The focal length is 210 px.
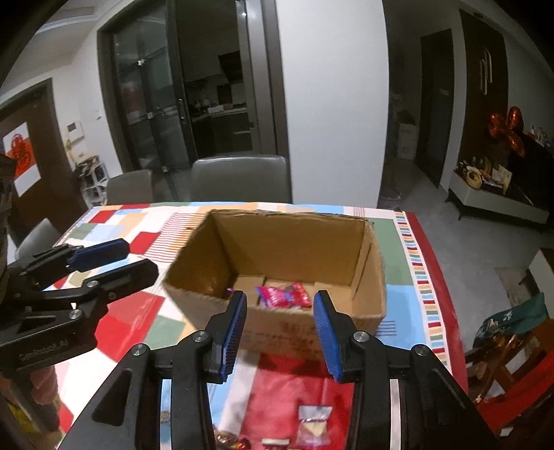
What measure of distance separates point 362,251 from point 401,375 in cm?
23.4

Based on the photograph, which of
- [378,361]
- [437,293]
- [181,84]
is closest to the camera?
[378,361]

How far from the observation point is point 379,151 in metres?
1.114

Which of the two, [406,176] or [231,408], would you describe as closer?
[231,408]

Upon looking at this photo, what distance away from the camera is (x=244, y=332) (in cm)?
23.0

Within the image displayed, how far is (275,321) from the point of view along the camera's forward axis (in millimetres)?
188

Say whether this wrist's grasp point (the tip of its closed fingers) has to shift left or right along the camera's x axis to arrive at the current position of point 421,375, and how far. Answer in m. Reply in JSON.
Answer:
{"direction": "right", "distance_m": 0.050}

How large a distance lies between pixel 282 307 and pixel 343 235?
14.0 cm

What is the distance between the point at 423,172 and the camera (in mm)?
2439

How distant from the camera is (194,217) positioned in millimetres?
585

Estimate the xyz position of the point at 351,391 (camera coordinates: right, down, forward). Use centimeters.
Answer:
(9.7, 20.8, 22.3)

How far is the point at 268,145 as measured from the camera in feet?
4.547

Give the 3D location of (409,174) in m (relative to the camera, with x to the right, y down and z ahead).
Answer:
(1.707, -0.842, 2.363)

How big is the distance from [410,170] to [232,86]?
310.6 centimetres

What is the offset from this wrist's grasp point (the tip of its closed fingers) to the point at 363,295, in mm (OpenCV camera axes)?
(110, 39, 134)

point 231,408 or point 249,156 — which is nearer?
point 231,408

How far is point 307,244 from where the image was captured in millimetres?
310

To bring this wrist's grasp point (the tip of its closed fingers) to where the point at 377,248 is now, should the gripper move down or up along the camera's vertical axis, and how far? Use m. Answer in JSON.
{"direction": "up", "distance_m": 0.026}

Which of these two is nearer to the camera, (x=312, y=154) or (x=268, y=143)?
(x=312, y=154)

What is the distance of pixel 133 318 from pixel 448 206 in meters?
2.611

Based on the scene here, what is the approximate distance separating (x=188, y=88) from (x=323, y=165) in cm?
308.8

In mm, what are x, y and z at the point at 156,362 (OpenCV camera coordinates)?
(-48, 48, 62)

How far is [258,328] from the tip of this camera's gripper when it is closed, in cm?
10.1

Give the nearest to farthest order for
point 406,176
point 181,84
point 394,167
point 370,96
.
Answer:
1. point 370,96
2. point 181,84
3. point 406,176
4. point 394,167

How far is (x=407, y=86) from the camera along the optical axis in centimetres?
216.4

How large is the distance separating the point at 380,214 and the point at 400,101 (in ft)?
10.546

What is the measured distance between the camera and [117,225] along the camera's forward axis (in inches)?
24.13
